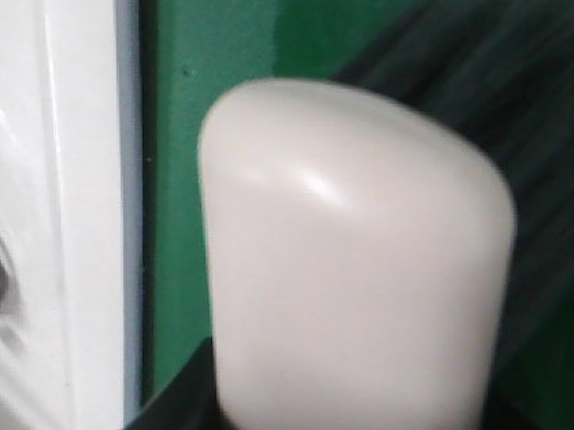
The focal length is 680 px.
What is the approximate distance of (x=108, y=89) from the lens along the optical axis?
6.50 inches

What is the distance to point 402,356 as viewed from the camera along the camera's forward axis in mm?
80

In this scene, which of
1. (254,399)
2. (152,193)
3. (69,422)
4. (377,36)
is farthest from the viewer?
(69,422)

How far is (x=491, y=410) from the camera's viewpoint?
0.089m

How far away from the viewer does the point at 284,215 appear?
7.8cm

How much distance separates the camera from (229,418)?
0.098 metres

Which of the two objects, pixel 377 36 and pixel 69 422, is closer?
pixel 377 36

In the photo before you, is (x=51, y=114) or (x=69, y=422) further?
(x=69, y=422)

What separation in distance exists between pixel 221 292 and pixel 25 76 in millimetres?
120

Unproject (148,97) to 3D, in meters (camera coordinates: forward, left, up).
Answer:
(0.164, 0.033, 0.028)

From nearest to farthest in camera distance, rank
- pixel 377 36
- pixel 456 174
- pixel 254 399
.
pixel 456 174 → pixel 254 399 → pixel 377 36

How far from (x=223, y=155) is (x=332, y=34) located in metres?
0.056

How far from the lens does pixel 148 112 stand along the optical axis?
16.6 centimetres

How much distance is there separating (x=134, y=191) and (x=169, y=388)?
0.299ft

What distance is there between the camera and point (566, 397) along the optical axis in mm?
131

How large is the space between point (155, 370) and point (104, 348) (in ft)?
0.056

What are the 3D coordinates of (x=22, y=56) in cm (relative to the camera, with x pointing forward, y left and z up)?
(18.2, 6.9, 4.1)

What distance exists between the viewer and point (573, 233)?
0.116m

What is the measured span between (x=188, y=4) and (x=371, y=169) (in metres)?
0.088

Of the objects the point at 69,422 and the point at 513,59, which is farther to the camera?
the point at 69,422

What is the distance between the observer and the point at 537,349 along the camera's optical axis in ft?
0.430

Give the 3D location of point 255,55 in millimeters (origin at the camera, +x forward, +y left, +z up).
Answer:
(140, 6, 33)

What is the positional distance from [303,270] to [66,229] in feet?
0.458
